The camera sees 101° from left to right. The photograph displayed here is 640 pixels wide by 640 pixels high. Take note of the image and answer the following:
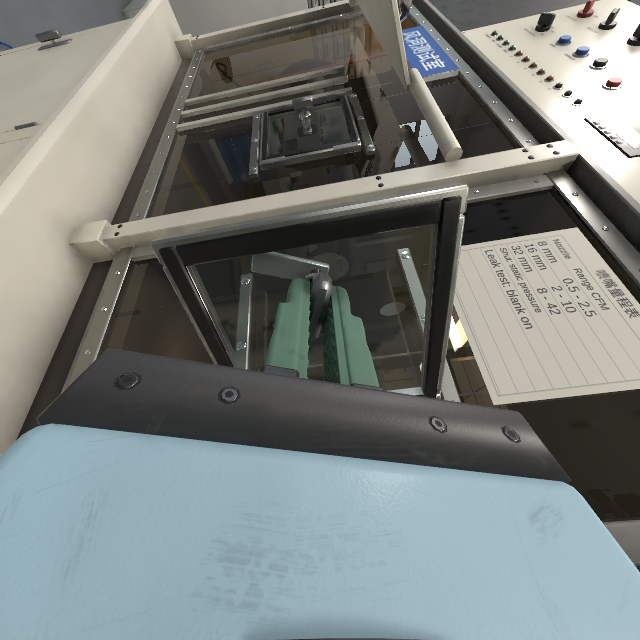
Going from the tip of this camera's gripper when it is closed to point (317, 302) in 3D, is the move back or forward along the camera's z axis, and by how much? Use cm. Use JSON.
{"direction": "back", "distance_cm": 1.9}

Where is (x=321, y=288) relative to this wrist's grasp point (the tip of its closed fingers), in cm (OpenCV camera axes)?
(0.3, -0.3, -2.3)

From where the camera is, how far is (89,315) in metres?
0.357

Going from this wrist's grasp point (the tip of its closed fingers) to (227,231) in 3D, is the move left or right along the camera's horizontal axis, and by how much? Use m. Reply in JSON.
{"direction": "left", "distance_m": 0.047}

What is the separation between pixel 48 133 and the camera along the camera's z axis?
1.235 ft

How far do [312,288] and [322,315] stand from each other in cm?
1.6

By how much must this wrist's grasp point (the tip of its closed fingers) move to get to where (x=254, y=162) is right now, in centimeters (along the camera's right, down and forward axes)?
(-11.0, -25.6, 29.7)

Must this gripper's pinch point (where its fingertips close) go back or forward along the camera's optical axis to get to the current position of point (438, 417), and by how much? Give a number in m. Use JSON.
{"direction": "back", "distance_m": 0.085}

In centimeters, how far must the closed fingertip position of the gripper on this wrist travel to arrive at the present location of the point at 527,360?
21.2

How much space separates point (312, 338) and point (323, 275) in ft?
0.117

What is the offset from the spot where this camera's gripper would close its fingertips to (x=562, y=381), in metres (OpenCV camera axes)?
(0.209, 0.065, 0.072)

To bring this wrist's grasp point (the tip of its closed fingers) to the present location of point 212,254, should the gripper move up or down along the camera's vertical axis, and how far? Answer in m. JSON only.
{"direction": "up", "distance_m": 0.023}

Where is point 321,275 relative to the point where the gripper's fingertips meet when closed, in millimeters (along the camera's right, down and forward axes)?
(3, -10, -17)

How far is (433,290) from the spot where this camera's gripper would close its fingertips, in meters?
0.072

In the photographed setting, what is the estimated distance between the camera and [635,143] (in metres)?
0.326

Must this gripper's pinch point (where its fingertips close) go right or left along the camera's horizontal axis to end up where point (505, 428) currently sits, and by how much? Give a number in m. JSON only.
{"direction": "right", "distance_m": 0.051}

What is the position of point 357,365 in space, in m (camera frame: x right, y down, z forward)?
(0.014, 0.016, 0.095)

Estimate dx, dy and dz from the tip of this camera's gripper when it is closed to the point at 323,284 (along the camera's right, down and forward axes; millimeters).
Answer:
(4, -5, -22)

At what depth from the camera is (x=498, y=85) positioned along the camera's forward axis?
0.449 m
